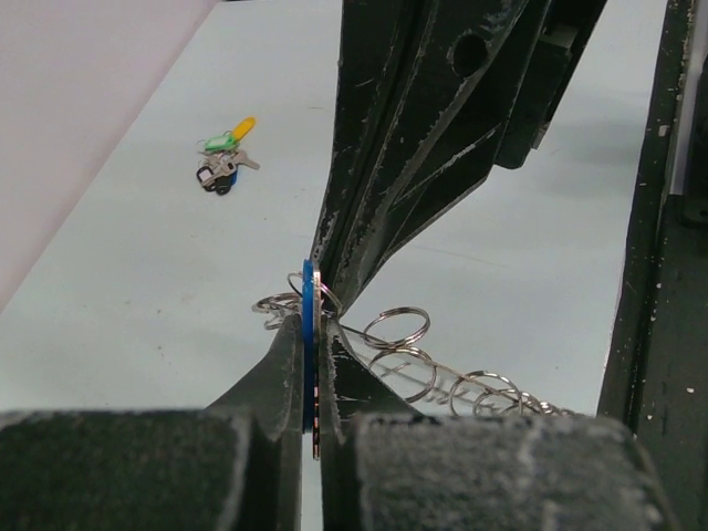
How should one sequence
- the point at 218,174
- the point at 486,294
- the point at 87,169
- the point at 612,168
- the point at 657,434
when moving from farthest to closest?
1. the point at 87,169
2. the point at 218,174
3. the point at 612,168
4. the point at 486,294
5. the point at 657,434

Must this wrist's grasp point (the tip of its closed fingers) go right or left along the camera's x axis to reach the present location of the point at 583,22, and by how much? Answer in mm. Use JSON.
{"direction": "right", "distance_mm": 76}

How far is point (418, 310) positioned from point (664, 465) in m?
0.222

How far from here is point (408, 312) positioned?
471mm

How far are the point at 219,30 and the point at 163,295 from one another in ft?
1.689

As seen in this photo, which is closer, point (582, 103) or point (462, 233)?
point (462, 233)

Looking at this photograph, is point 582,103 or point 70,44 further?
point 70,44

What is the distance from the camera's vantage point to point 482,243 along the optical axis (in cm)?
49.1

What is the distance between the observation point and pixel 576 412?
398mm

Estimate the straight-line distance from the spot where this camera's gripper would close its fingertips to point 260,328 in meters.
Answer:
0.369

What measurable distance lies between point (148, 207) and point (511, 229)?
18.37 inches

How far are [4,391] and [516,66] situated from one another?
655 mm

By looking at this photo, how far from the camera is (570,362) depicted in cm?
41.9

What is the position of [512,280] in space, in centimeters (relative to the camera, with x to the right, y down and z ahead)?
(15.0, 1.4, 46.6)

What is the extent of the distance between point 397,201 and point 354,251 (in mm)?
21

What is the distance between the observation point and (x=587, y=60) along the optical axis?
0.576 meters

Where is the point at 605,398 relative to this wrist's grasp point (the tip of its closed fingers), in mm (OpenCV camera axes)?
(216, 89, 250)

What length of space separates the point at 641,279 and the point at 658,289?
0.017m

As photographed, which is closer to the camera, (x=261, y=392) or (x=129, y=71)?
(x=261, y=392)

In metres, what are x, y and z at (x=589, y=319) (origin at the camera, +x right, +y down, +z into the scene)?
(0.206, 0.047, 0.432)

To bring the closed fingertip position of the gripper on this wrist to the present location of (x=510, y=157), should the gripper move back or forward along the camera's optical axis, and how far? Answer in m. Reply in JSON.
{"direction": "forward", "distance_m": 0.021}

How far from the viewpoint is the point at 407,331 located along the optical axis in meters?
0.465

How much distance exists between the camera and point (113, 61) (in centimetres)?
69.7

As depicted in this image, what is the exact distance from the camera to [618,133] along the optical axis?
20.36 inches

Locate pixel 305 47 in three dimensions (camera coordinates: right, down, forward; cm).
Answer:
(-7.5, -33.6, 72.6)

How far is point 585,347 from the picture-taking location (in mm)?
421

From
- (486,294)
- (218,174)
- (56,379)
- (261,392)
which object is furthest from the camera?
(218,174)
